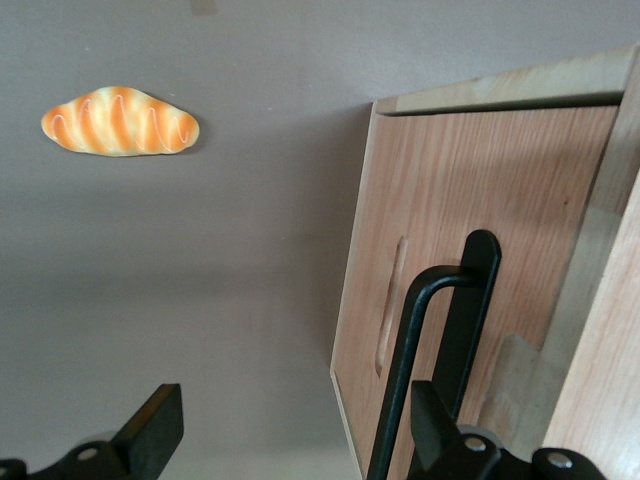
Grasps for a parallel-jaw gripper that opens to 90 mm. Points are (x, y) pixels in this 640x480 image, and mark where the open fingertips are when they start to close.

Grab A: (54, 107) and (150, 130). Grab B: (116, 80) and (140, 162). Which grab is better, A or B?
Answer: B

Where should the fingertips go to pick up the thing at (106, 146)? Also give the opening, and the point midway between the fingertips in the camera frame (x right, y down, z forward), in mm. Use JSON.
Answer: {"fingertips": [[121, 76], [132, 165]], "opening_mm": 83, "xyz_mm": [-192, -121, 378]}

